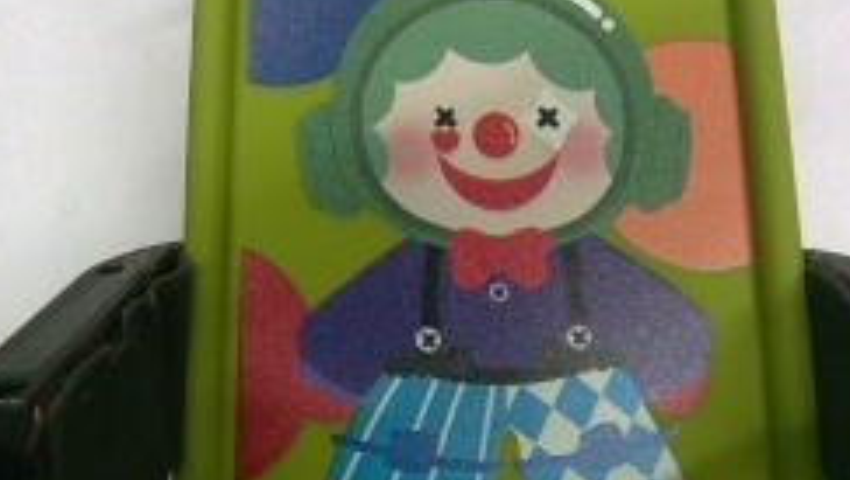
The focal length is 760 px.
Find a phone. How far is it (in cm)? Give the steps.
Position in the image: (498, 268)
Opposite edges: (197, 266), (799, 266)
Size in pixels = 799 - 197 = 602 px
True size ≈ 6.8 cm
Distance from the camera = focal length * true size / size in pixels = 760 * 6.8 / 602 = 8.6 cm
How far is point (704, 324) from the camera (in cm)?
8.5
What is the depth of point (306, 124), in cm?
9.0
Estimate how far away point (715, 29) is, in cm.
9.2
